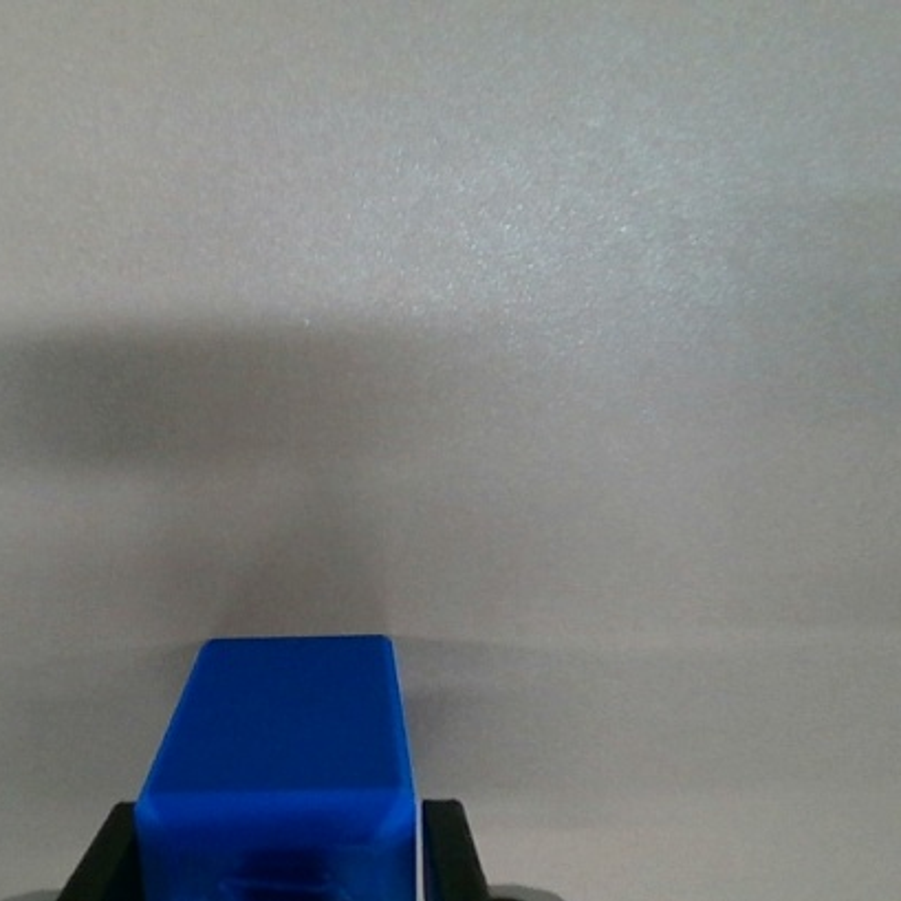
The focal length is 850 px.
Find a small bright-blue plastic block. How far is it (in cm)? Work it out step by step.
Position in the image: (278, 805)
Edges: (142, 847), (415, 847)
Size in pixels = 415 - 142 = 273 px
Real size ~ 4.2 cm
Distance = focal length * real size / size in pixels = 850 * 4.2 / 273 = 13.1 cm
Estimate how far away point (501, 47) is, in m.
0.169
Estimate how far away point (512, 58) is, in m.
0.169
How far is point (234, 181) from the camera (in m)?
0.175
